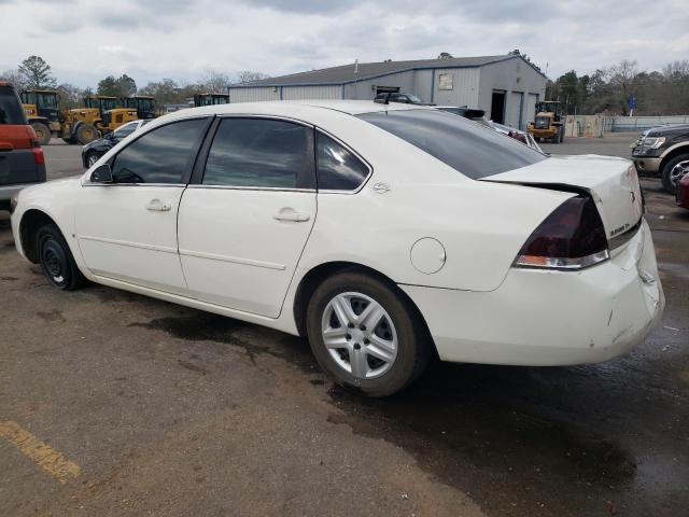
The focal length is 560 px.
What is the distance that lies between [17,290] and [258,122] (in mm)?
3152

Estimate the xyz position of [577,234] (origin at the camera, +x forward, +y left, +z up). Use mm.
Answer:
(2385, -999, 104)

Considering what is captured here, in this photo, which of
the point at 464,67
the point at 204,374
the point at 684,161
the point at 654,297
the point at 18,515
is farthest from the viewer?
the point at 464,67

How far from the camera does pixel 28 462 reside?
100.0 inches

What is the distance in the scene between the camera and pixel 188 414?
2.94 metres

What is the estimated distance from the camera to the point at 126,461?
2.55 metres

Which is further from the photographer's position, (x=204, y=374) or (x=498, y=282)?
(x=204, y=374)

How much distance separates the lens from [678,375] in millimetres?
3361

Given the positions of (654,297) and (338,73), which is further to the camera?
(338,73)

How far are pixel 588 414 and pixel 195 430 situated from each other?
203 cm

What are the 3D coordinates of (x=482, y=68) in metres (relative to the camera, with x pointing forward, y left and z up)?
(34.31, -8.53, 11.72)

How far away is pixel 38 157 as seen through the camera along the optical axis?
725cm

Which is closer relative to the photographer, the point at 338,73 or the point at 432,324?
the point at 432,324

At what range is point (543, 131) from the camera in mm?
37188

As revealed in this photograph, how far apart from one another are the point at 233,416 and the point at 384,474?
905 millimetres

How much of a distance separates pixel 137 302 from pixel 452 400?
2868mm

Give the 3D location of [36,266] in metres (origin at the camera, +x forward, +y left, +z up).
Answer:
(5.89, 3.26, -0.09)

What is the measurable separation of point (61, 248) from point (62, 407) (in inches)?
81.9

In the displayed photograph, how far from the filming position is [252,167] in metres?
3.37

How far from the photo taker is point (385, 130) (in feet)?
9.96

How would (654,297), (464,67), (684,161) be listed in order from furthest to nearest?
(464,67) > (684,161) > (654,297)

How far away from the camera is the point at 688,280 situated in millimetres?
5309

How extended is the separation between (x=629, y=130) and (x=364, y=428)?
6772cm
